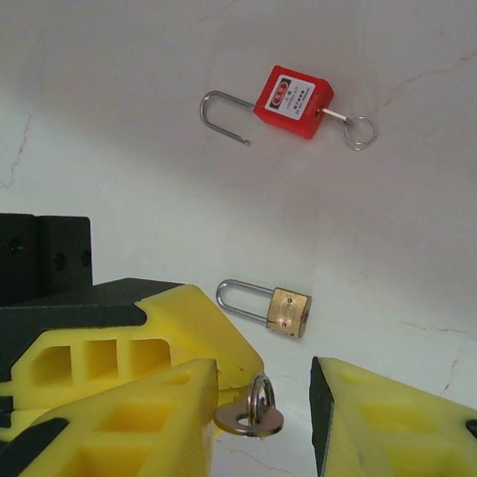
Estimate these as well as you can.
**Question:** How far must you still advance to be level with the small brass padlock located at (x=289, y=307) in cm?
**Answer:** about 15.1 cm

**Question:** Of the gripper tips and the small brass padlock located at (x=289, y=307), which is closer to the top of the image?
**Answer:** the small brass padlock located at (x=289, y=307)

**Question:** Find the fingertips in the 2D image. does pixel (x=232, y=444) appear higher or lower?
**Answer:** lower

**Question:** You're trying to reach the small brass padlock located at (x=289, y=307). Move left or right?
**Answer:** right

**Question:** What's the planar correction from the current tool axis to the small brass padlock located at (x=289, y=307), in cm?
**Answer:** 1.7 cm to the right and 9.2 cm down

